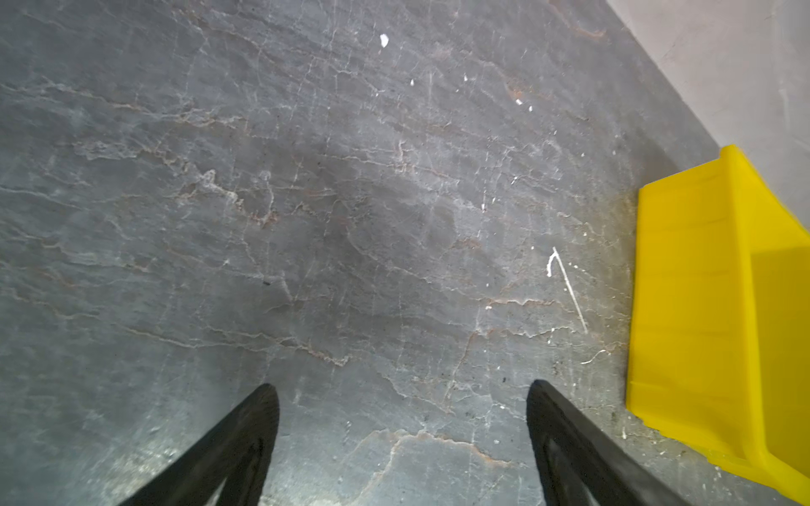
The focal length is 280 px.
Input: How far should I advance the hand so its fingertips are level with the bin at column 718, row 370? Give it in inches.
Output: 3 in
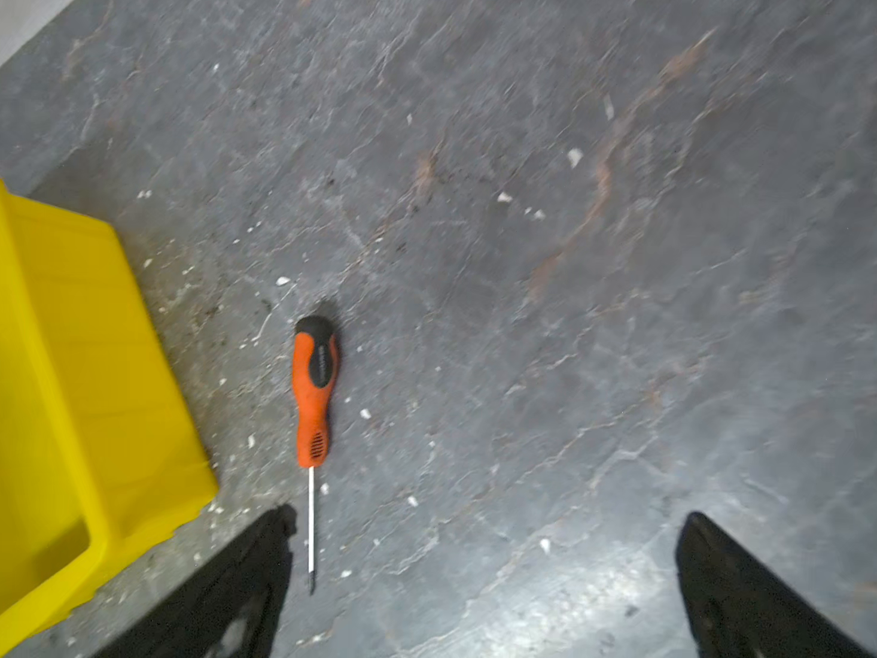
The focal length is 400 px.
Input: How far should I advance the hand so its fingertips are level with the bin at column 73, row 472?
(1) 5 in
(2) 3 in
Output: 2
